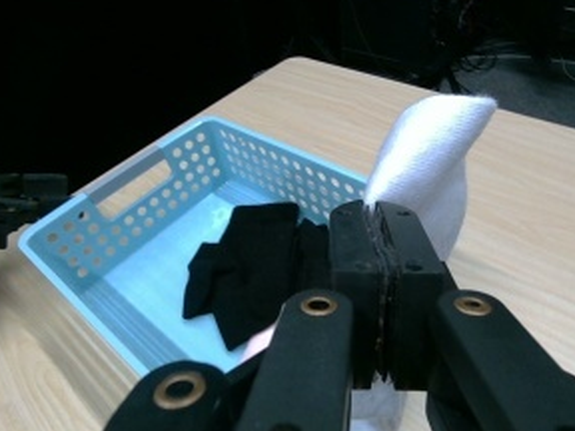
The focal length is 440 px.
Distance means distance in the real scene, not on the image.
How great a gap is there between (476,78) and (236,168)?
5.114ft

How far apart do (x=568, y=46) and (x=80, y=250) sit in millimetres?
2018

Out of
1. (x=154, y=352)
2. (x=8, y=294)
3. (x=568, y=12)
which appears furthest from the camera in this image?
(x=568, y=12)

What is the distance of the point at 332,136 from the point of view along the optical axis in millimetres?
531

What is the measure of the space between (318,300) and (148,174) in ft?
1.686

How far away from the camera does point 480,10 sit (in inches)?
69.52

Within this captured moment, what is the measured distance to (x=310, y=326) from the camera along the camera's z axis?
66mm

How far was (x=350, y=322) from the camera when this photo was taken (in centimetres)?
6.7

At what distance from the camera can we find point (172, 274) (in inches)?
16.55

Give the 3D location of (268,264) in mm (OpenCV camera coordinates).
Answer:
(-15, 42, 380)

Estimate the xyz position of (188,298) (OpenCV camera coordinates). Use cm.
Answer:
(-8.3, 7.0, 38.0)

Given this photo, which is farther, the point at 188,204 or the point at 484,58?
the point at 484,58

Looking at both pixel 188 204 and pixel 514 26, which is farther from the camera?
pixel 514 26

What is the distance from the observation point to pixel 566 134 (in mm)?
456

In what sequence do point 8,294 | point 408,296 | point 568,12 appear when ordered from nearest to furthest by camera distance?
1. point 408,296
2. point 8,294
3. point 568,12

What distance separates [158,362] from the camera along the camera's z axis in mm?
356

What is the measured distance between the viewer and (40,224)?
37.9cm

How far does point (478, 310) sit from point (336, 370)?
2.6cm

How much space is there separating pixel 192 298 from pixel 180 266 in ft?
0.190

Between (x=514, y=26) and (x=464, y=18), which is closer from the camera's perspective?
(x=514, y=26)

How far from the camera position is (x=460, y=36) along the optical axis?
1.706 m

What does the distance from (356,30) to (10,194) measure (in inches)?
57.34

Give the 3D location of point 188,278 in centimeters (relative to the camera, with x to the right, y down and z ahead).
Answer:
(-8.7, 5.6, 39.8)
